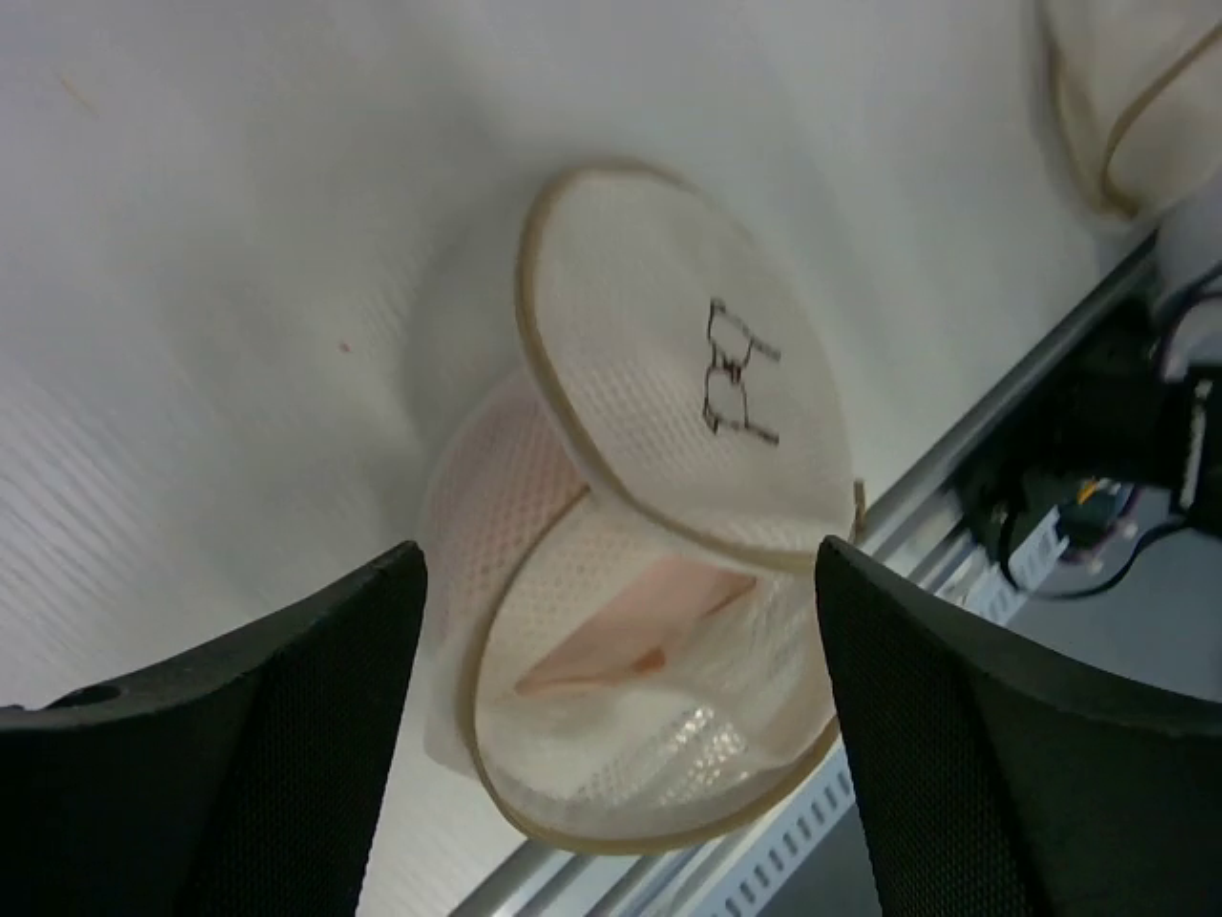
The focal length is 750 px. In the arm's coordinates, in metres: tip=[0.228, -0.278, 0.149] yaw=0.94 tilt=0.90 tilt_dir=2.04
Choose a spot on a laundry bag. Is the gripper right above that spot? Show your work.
Laundry bag: pixel (634, 505)
Going straight down, the gripper lands at: (478, 499)
Offset right in the picture ≈ 0.032 m
Offset up in the picture ≈ 0.000 m
Picture right, in the arm's axes = (cos(yaw), sin(yaw)) = (cos(0.94), sin(0.94)) = (0.590, 0.808)
Picture up, in the arm's axes = (-sin(yaw), cos(yaw)) = (-0.808, 0.590)
Move = offset right · picture right + offset up · picture up = 0.032 · (0.590, 0.808) + 0.000 · (-0.808, 0.590) = (0.019, 0.026) m
Target = tip + move = (0.228, -0.278) + (0.019, 0.026) = (0.247, -0.252) m
Distance to move = √(0.019² + 0.026²) = 0.032 m
Lined up (within 0.02 m)? 0.032 ≥ 0.02, so no
